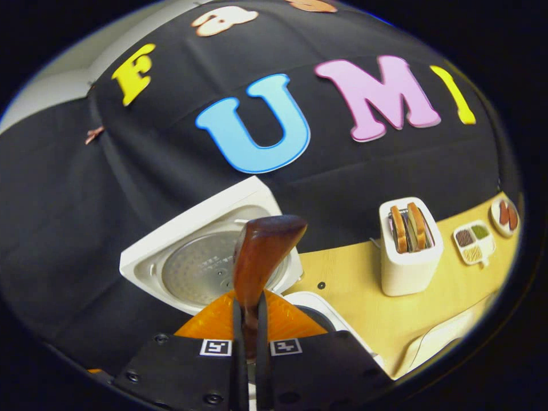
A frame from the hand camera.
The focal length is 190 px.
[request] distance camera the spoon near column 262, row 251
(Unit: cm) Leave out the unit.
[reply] 8.6
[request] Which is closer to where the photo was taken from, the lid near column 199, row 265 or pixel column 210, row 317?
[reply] pixel column 210, row 317
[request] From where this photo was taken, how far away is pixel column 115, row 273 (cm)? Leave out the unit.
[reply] 58.8
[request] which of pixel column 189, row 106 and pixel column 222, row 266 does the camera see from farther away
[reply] pixel column 189, row 106
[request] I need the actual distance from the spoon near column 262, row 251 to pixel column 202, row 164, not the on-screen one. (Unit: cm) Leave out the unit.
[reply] 51.3
